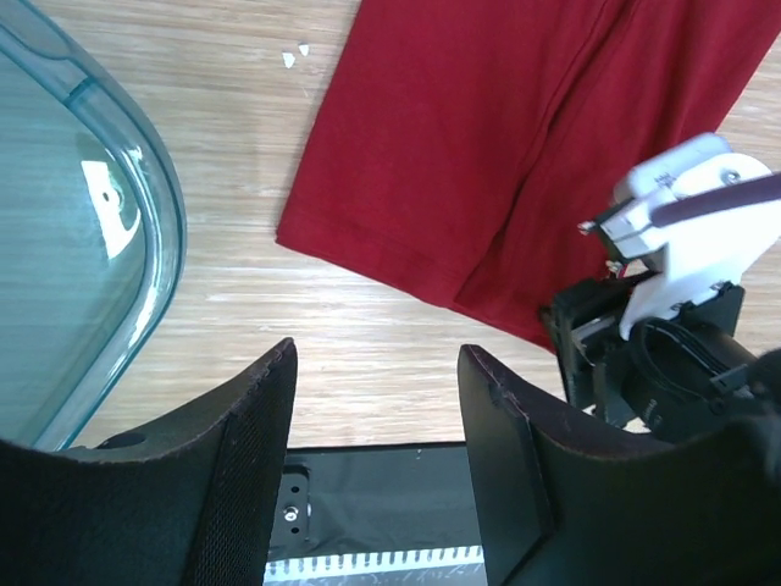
In this image, the red cloth at pixel column 481, row 127 sits on the gripper's right.
Only counting the approach direction, the red cloth at pixel column 481, row 127 is forward of the fingertip plane by 18.2 centimeters.
